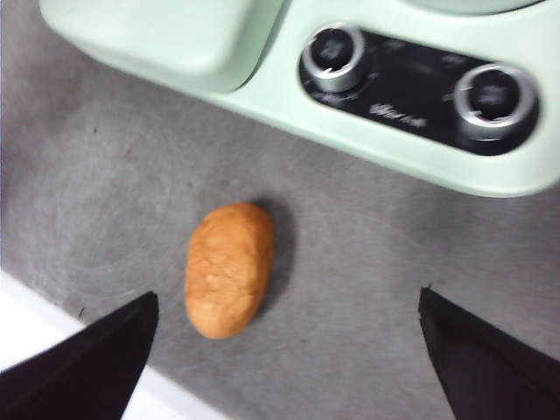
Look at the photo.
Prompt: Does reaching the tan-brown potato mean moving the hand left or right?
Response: Left

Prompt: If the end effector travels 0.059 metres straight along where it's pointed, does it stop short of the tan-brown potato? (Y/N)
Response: Y

